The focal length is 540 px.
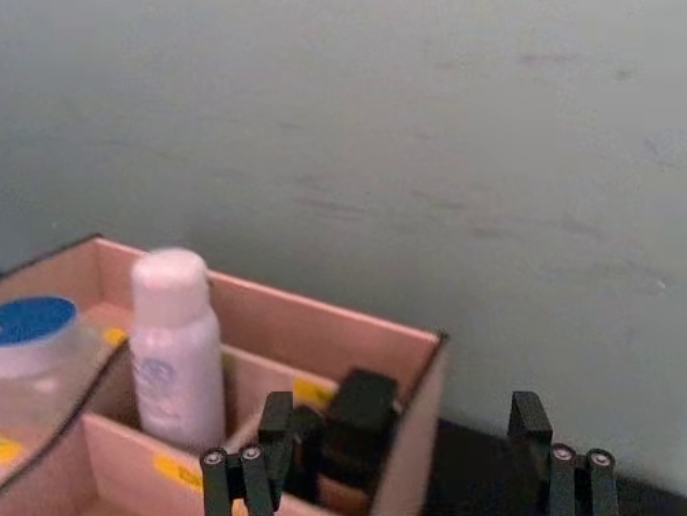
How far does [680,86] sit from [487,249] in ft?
0.518

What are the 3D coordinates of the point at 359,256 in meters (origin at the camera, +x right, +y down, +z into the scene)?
(0.013, -0.001, 0.433)

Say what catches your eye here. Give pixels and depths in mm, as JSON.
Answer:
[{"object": "bottle", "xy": [177, 349], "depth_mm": 268}]

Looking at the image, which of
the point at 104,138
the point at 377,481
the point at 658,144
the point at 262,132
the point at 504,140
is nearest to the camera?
the point at 377,481

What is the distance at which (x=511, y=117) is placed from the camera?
34.0 centimetres

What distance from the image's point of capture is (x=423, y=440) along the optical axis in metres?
0.316

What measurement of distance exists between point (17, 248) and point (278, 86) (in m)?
0.396

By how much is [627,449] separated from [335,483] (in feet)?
0.872

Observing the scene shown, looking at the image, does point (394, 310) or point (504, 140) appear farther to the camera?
point (394, 310)

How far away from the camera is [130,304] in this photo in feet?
1.385

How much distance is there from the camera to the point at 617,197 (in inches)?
13.13

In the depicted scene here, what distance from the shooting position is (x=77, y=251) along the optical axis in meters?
0.400

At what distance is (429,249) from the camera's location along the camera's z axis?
40.5 centimetres

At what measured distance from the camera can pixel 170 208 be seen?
49.6 centimetres

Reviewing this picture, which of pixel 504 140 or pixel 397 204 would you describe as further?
pixel 397 204

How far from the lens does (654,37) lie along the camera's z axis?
29.0 centimetres

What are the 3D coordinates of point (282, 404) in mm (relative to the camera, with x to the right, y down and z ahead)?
(-17, 41, 155)

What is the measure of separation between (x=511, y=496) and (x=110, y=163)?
0.437m
